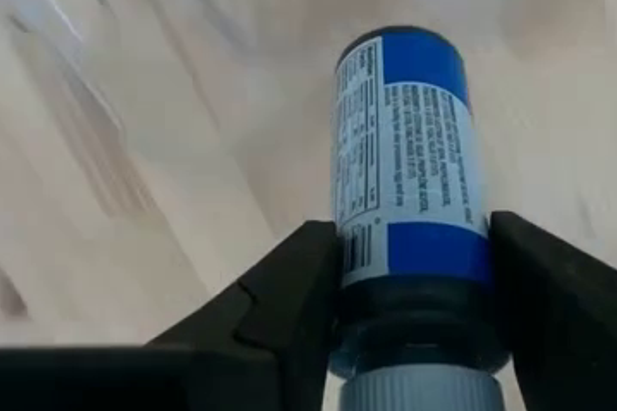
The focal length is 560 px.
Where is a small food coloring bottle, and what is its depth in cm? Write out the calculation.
Location: (408, 153)
Edge pixels: (339, 235), (487, 235)
Size in pixels = 487 - 339 = 148 px
Physical size ≈ 2.6 cm
Depth = focal length · physical size / size in pixels = 560 · 2.6 / 148 = 9.8 cm
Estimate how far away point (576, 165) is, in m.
0.28
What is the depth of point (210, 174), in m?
0.27
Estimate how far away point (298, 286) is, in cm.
7.3
